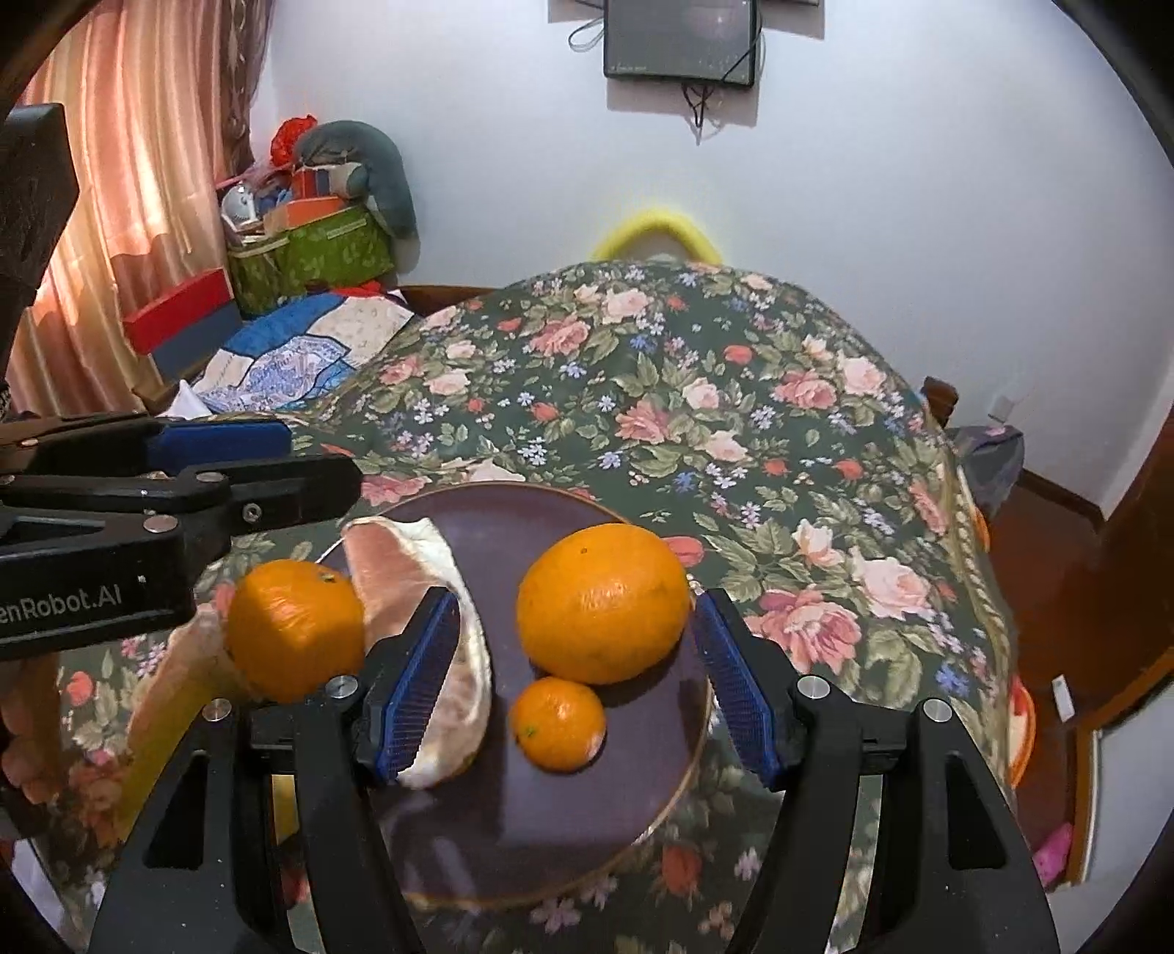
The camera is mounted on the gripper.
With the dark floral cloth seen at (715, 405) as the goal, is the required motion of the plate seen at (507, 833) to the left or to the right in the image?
right
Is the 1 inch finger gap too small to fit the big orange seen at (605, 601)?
yes
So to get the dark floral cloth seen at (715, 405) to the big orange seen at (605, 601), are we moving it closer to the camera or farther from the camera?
closer
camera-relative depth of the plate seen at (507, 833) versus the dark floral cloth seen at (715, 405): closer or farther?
closer
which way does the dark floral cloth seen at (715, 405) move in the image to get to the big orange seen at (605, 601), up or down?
down
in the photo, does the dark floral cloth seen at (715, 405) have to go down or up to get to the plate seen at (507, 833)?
down
